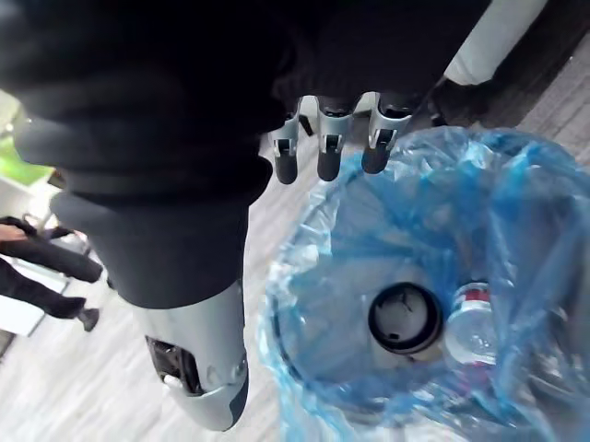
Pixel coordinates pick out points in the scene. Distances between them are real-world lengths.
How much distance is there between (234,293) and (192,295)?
1.3 cm

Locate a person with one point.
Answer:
[37,249]

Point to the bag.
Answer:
(516, 211)

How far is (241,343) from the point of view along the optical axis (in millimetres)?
100

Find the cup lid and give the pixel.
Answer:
[407, 318]

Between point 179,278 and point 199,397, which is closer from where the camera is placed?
point 179,278

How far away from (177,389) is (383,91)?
113mm

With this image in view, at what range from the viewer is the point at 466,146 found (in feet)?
0.634

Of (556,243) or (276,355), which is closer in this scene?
(556,243)

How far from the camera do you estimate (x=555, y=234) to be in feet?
0.470

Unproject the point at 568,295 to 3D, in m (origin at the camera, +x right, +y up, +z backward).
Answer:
(0.141, -0.032, -0.137)

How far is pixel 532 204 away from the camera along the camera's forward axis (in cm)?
15.1

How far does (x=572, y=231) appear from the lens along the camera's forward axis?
0.451 feet

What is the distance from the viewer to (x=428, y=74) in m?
0.068

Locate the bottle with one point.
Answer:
(471, 323)

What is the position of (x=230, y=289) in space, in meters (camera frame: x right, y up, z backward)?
(-0.016, -0.016, -0.078)

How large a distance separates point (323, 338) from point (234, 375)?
0.217 meters

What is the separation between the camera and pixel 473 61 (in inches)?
16.28

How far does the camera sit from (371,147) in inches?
5.86

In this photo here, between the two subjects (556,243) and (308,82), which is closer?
(308,82)
